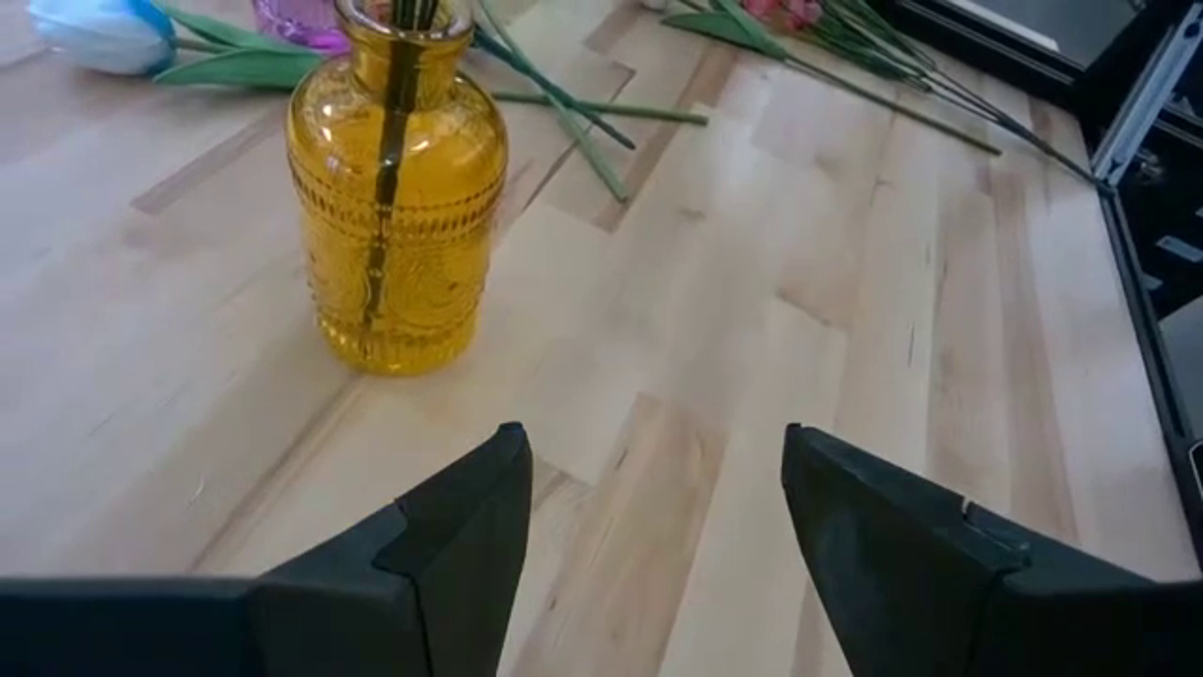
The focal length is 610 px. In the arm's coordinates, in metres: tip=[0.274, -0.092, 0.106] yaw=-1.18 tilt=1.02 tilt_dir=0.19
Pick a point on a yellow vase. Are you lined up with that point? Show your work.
Yellow vase: at (395, 198)
Going straight down, the gripper lands at: (528, 604)
Error right in the picture ≈ -0.063 m
Error up in the picture ≈ 0.086 m
Picture right, in the arm's axes = (cos(yaw), sin(yaw)) = (cos(-1.18), sin(-1.18)) = (0.381, -0.925)
Picture up, in the arm's axes = (-sin(yaw), cos(yaw)) = (0.925, 0.381)
Move = error right * picture right + error up * picture up = -0.063 * (0.381, -0.925) + 0.086 * (0.925, 0.381) = (0.056, 0.091) m
Target = tip + move = (0.274, -0.092) + (0.056, 0.091) = (0.330, -0.001) m
Length of the move = sqrt(0.056^2 + 0.091^2) = 0.107 m
Lined up (within 0.02 m)? 0.107 >= 0.02, so no
